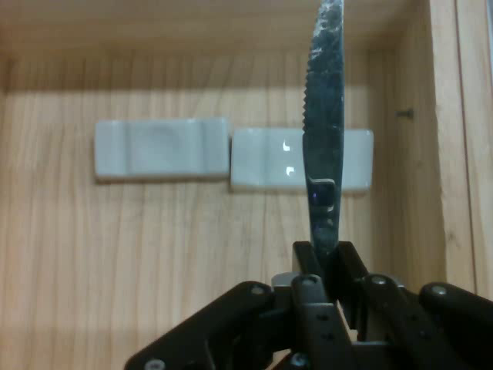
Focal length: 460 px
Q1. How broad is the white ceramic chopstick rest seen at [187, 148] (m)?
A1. The white ceramic chopstick rest seen at [187, 148]: about 0.046 metres.

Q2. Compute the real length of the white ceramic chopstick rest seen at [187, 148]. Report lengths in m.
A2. 0.106 metres.

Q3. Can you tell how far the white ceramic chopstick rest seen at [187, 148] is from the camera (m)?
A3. Somewhere near 0.365 metres.

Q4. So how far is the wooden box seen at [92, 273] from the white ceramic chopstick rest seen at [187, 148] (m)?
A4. Straight line: 0.124 metres.

